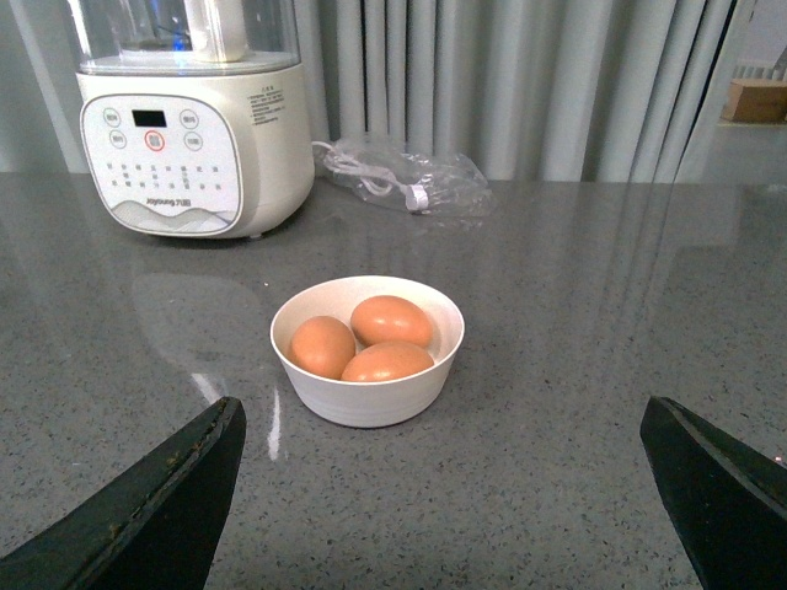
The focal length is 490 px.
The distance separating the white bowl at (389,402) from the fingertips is 17.2 centimetres.
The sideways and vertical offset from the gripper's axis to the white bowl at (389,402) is 1.1 centimetres left and 11.3 centimetres down.
